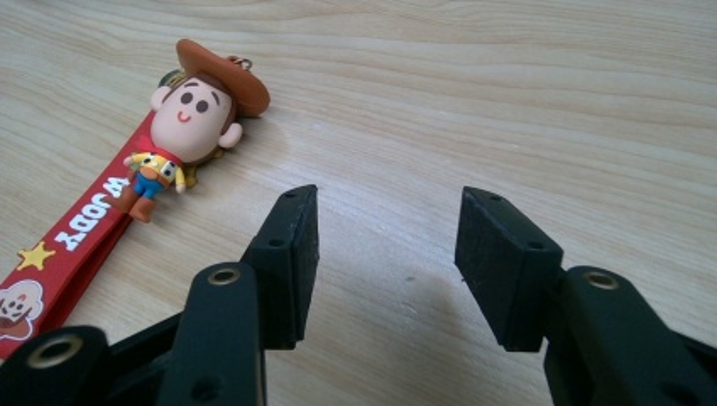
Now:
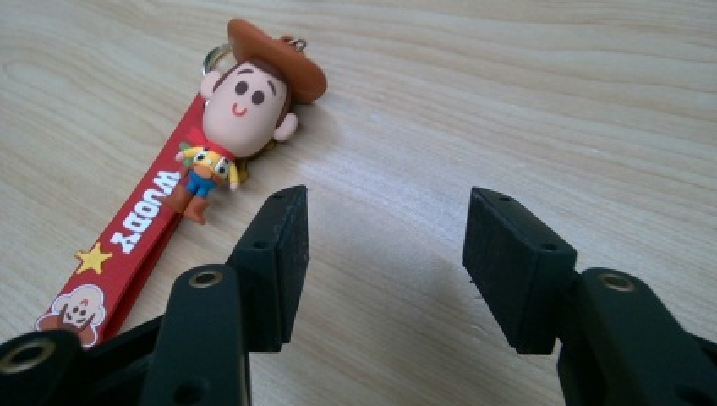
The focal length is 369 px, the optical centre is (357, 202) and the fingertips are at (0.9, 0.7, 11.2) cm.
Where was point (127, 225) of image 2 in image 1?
[73, 226]
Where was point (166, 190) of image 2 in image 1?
[115, 194]
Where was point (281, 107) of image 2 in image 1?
[226, 117]
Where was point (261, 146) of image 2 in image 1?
[207, 151]
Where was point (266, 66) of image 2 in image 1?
[211, 80]
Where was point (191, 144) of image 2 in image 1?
[140, 151]
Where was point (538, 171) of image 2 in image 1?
[464, 166]
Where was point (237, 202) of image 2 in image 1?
[185, 205]
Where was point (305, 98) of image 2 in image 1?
[251, 112]
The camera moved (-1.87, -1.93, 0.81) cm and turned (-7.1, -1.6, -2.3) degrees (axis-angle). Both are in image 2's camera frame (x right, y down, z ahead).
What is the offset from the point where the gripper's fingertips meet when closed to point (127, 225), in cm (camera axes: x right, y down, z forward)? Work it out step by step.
Match in image 1: (73, 226)
Lens distortion: small
Corrected for the turn = (73, 226) rotated by (7.1, 1.6, 2.3) degrees = (89, 169)
Shift in y = 169 - 225 = -56 px
Pixels from centre = 169 - 202 = -33 px
Depth = (focal length * move down - pixels from centre * move ahead) / shift = (369 * (-1.93) - (-33) * 0.81) / (-56) = (-712.17 - (-26.73)) / (-56) = -685.44 / (-56) = 12.2 cm
Right of the camera = (x - centre x) * depth / focal length = (127 - 357) * 12.2 / 369 = -7.6 cm
Down from the camera = (y - centre y) * depth / focal length = (225 - 202) * 12.2 / 369 = 0.8 cm
Offset = (right, down, depth) - fingertips = (-7.6, 0.8, 12.2) - (0.9, 0.7, 11.2) = (-8.5, 0.1, 1.0) cm
Between the fingers? no
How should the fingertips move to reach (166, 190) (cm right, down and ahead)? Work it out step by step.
Match in image 1: (115, 194)
Lens distortion: small
Corrected for the turn = (115, 194) rotated by (7.1, 1.6, 2.3) degrees = (128, 139)
Shift in y = 139 - 190 = -51 px
Pixels from centre = 139 - 202 = -63 px
Depth = (focal length * move down - pixels from centre * move ahead) / shift = (369 * (-1.93) - (-63) * 0.81) / (-51) = (-712.17 - (-51.03)) / (-51) = -661.14 / (-51) = 13.0 cm
Right of the camera = (x - centre x) * depth / focal length = (166 - 357) * 13.0 / 369 = -6.7 cm
Down from the camera = (y - centre y) * depth / focal length = (190 - 202) * 13.0 / 369 = -0.4 cm
Offset = (right, down, depth) - fingertips = (-6.7, -0.4, 13.0) - (0.9, 0.7, 11.2) = (-7.6, -1.1, 1.8) cm
Between the fingers? no
